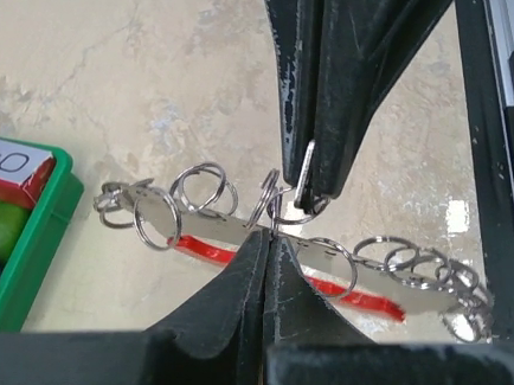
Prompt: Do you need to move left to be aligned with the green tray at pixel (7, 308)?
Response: Yes.

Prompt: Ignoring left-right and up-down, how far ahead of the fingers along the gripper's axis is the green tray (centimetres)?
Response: 10.6 cm forward.

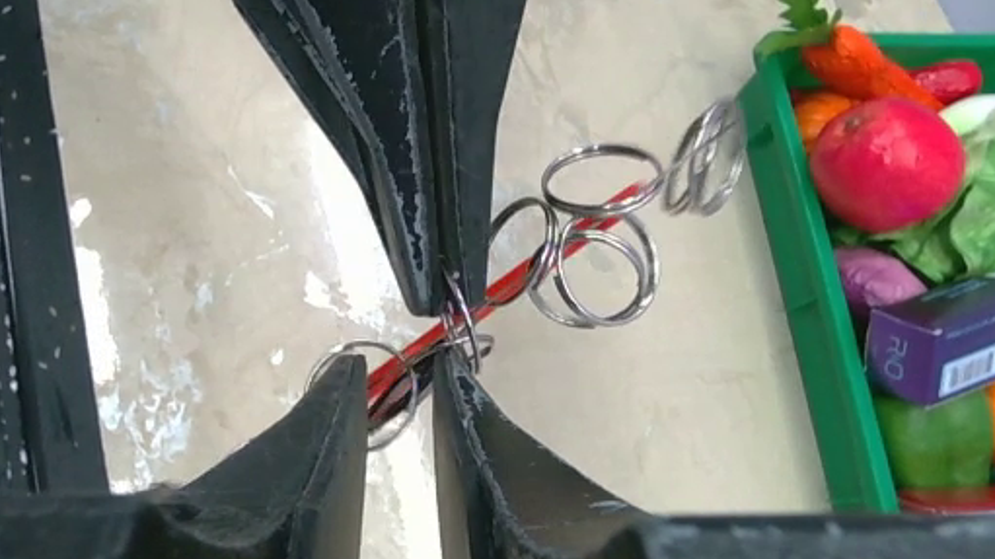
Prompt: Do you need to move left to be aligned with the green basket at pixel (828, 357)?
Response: No.

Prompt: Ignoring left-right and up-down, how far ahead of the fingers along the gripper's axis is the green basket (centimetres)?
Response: 18.3 cm forward.

